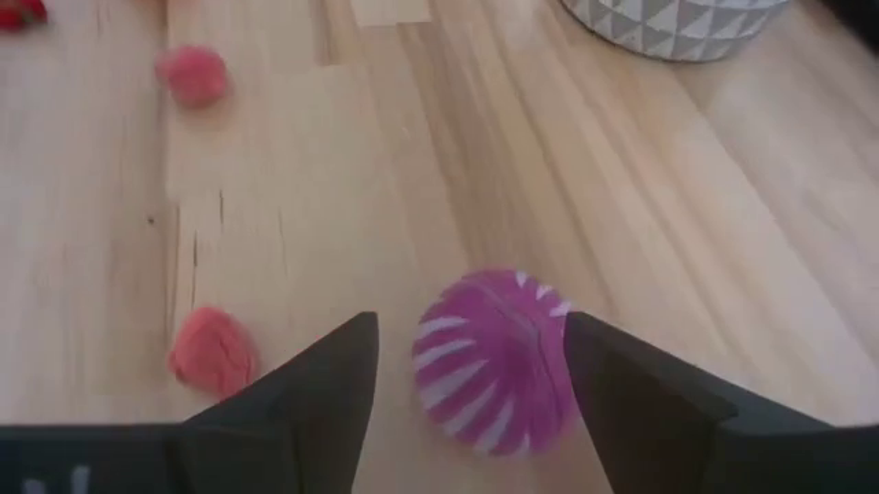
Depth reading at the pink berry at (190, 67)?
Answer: 19.2 cm
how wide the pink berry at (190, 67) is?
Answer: 2.6 cm
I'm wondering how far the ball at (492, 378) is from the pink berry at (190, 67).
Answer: 18.1 cm
